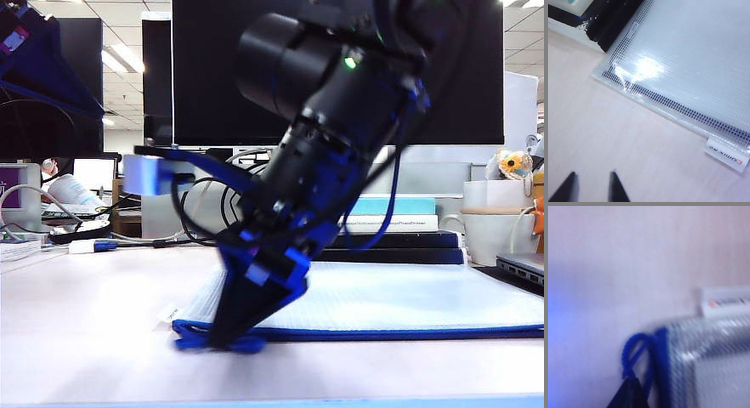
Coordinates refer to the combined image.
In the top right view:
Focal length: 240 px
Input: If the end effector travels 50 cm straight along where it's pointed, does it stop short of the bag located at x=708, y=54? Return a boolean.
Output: false
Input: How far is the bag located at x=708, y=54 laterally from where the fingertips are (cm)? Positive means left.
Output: -11.8
